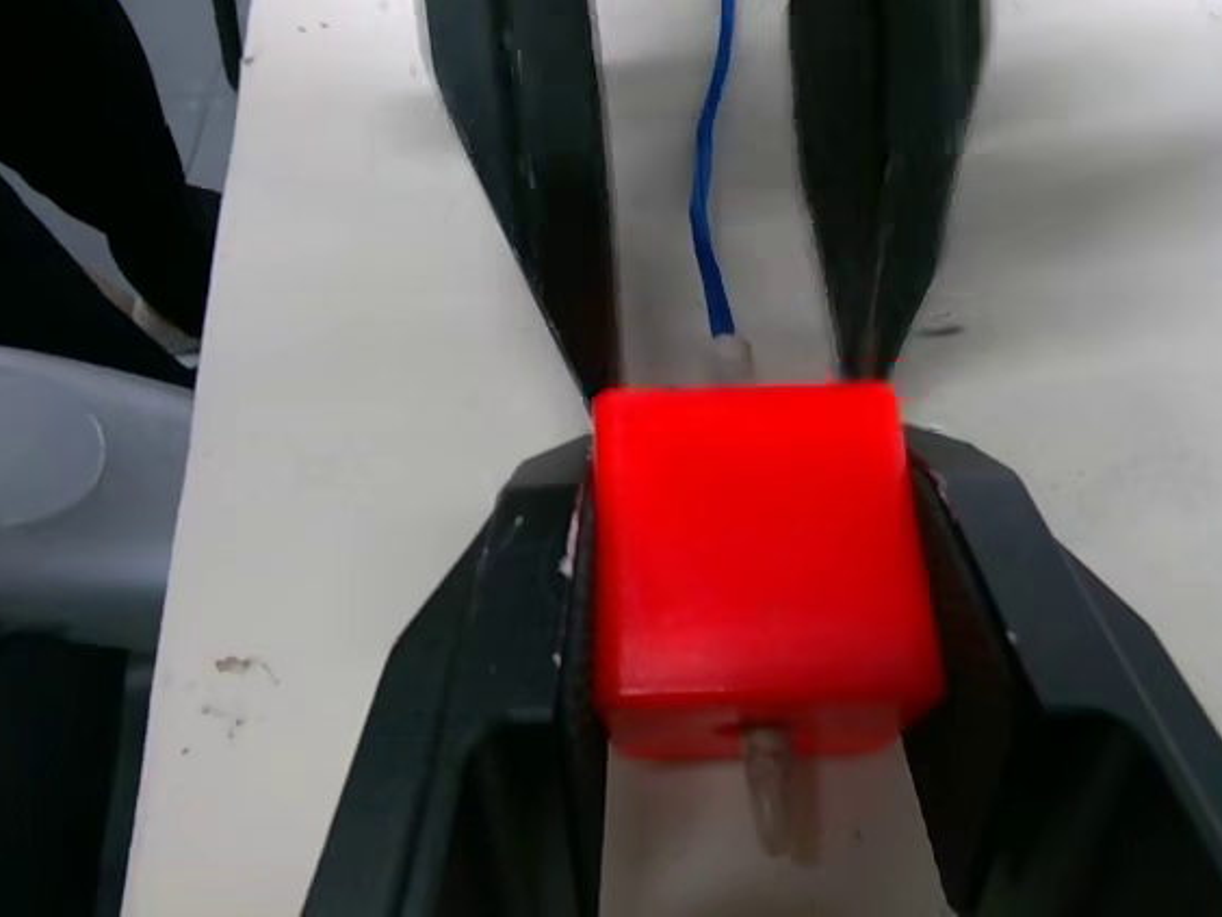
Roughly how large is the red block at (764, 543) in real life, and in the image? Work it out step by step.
True size ~ 3.0 cm
Edges: (759, 386), (770, 724)
Size in the image = sqrt((770 - 759)**2 + (724 - 386)**2) = 338 px
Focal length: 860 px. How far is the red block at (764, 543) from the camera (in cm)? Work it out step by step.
Depth = focal length * true size / size in the image = 860 * 3.0 / 338 = 7.6 cm
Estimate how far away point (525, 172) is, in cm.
8.7
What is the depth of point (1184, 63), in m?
0.135
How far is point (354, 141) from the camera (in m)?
0.141
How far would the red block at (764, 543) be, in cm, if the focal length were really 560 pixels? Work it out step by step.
Depth = focal length * true size / size in the image = 560 * 3.0 / 338 = 5.0 cm
